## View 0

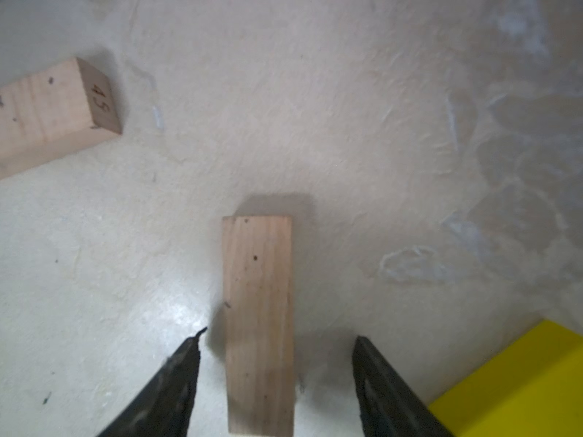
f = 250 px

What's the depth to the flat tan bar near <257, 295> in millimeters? 86
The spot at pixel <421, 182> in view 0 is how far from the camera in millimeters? 96
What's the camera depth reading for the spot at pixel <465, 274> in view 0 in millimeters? 98
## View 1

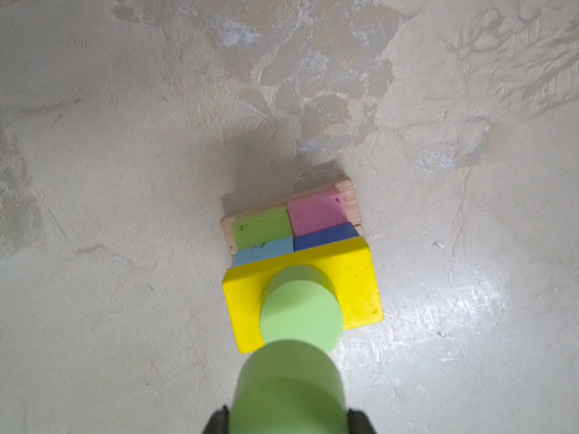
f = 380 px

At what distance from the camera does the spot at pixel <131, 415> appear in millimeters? 248
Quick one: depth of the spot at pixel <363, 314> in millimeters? 155
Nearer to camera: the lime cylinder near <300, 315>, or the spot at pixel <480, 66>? lime cylinder near <300, 315>
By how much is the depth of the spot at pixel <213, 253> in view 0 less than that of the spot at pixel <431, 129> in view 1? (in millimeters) 112
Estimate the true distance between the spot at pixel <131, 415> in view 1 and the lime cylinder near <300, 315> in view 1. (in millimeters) 173
